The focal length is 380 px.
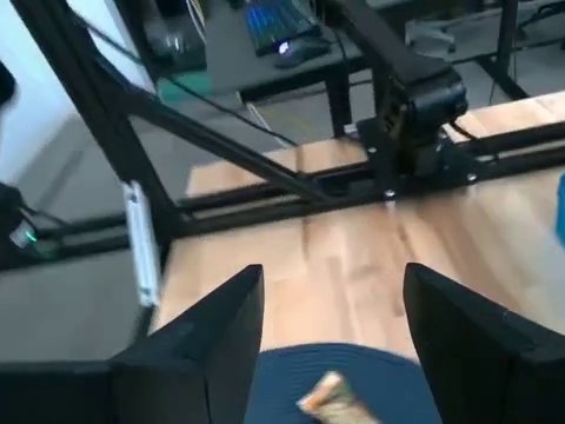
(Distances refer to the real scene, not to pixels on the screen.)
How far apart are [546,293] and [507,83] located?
2.412m

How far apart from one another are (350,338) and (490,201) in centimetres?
26.0

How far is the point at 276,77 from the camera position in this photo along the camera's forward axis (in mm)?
797

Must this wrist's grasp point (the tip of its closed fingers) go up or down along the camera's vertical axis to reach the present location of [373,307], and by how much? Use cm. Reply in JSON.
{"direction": "down", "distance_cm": 8.3}

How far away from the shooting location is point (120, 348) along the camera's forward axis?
43.8 centimetres

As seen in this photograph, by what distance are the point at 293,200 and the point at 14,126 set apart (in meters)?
3.049

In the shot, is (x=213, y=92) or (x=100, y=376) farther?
(x=213, y=92)

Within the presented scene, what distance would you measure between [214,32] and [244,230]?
0.813 meters

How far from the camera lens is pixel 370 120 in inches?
24.98

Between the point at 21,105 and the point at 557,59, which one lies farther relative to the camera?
the point at 21,105

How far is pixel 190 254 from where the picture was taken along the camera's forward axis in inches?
20.88

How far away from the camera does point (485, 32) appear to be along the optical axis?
2915 millimetres

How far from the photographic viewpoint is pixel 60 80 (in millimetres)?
403

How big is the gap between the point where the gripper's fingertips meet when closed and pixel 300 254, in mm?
377

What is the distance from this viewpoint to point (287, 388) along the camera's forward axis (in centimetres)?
35.4

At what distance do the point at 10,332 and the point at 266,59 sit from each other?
5.079 feet

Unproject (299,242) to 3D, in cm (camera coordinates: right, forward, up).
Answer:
(2.3, 50.0, -3.9)

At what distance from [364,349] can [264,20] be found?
0.904 meters

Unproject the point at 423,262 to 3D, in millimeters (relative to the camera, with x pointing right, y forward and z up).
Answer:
(161, 430, -57)

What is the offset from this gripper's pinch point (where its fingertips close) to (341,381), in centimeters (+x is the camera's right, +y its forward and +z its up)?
(4.0, 23.6, -13.5)

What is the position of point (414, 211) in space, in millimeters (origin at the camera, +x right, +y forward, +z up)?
(174, 494, 1)

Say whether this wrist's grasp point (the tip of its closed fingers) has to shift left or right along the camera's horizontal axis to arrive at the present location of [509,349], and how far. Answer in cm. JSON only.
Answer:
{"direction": "right", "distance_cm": 2.1}

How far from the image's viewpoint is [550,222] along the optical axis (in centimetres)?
43.0

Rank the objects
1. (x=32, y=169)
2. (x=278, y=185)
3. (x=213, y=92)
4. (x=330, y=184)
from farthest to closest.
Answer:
1. (x=32, y=169)
2. (x=213, y=92)
3. (x=330, y=184)
4. (x=278, y=185)

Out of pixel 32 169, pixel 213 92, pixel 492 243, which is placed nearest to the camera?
pixel 492 243

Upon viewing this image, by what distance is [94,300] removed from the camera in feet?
1.667

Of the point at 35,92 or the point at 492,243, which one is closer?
the point at 492,243
